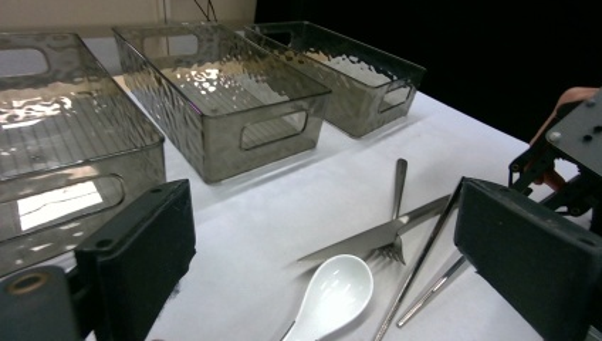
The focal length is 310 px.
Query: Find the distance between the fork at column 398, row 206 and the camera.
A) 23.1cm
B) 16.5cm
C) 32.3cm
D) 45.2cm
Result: C
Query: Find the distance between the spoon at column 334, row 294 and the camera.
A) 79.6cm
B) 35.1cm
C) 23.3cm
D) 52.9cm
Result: C
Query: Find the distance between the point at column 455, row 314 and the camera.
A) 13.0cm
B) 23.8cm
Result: B
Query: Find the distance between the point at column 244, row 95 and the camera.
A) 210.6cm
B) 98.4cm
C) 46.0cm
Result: C
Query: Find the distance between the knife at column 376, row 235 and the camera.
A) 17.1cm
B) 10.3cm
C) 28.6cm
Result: C
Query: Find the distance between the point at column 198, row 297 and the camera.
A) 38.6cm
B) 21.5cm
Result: B
